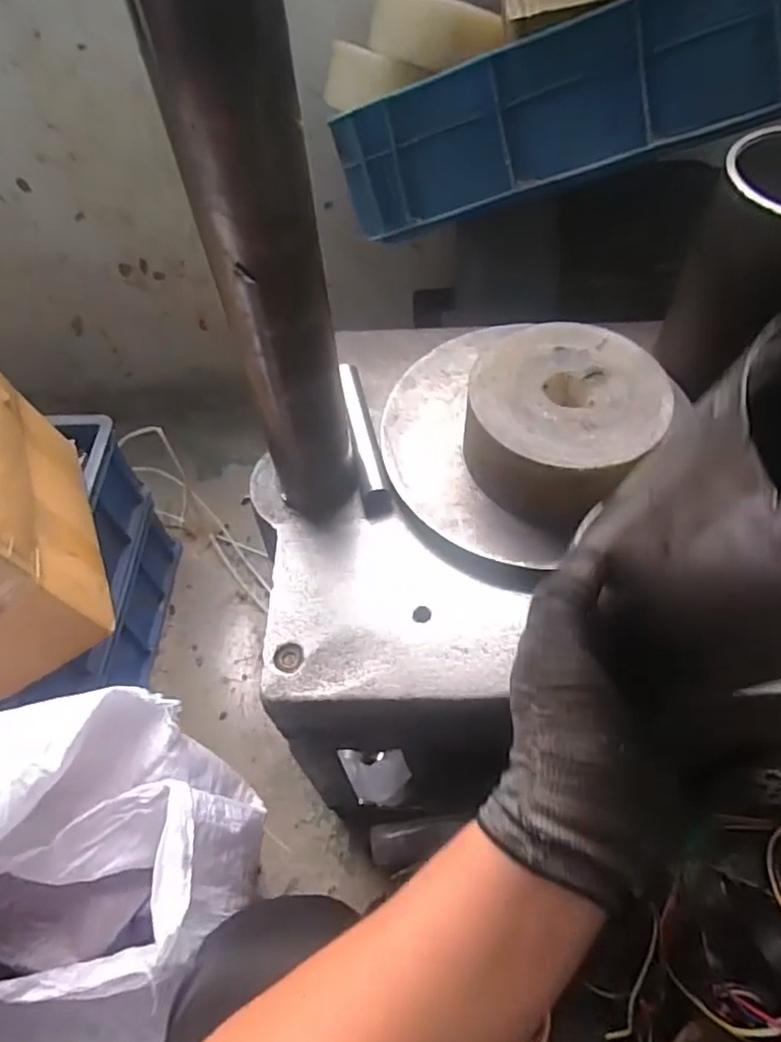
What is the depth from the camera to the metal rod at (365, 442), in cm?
55.6
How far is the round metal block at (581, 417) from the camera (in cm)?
49.7
